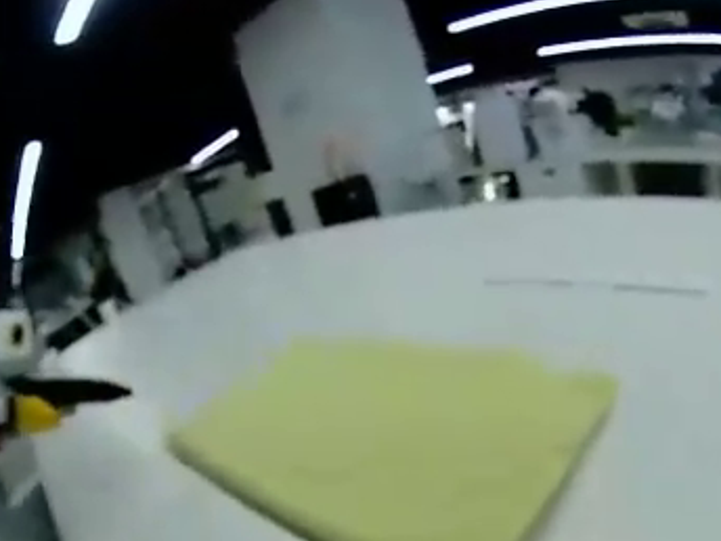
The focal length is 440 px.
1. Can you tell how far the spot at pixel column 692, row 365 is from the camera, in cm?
27.4cm
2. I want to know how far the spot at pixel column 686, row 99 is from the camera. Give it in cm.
447.0cm
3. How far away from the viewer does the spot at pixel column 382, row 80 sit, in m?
3.099m
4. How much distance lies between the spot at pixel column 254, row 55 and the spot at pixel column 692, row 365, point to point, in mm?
3674mm
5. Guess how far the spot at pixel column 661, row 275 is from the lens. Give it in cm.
45.4cm
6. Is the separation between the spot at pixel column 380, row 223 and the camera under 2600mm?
Yes
